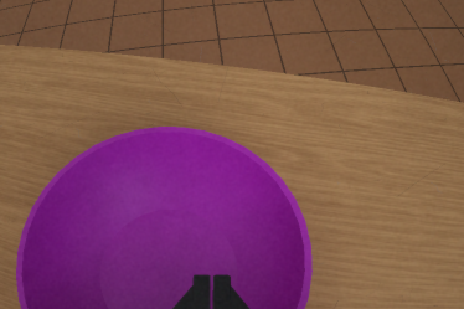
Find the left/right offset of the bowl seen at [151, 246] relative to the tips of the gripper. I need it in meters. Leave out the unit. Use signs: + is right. -0.03
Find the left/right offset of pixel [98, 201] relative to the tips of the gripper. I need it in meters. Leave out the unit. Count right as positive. -0.06
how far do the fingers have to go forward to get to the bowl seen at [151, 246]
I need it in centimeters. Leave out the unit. 4
